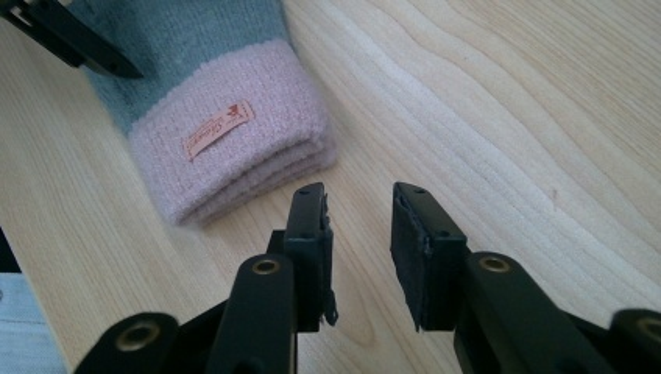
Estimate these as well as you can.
**Which is nearer to the camera, would you say: the pink cuff near (236, 148) or the point at (311, 236)?**
The point at (311, 236).

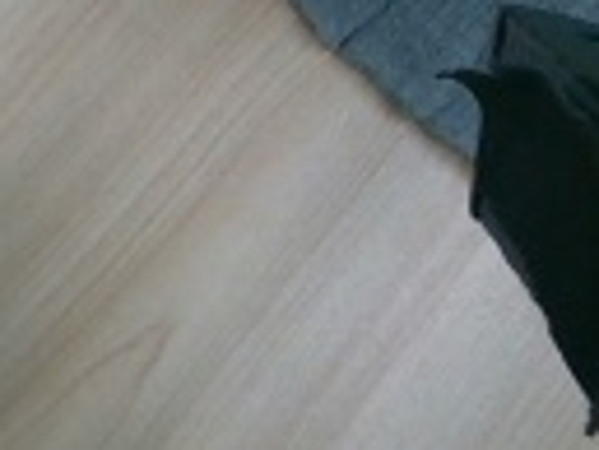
**Which is nearer to the camera, would you say: the point at (592, 206) or the point at (81, 81)?**
The point at (592, 206).

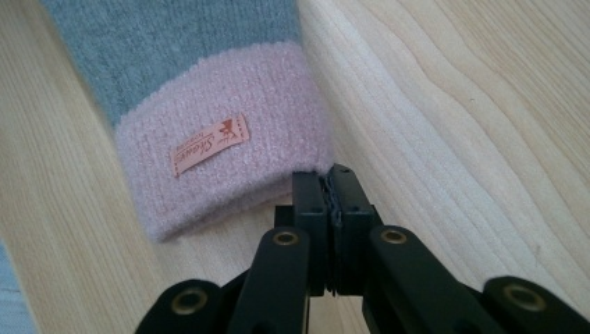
**Which is nearer to the camera, would you say: the pink cuff near (223, 157) or the point at (117, 130)?**
The pink cuff near (223, 157).

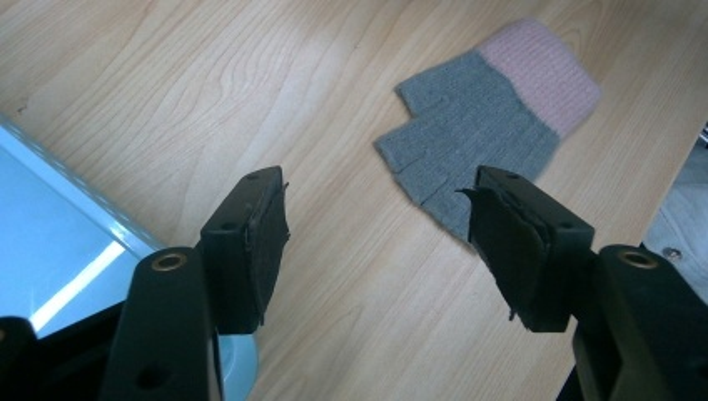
**Which is nearer to the camera, would you say: the point at (495, 258) or the light blue plastic basket near (50, 251)?**
The point at (495, 258).

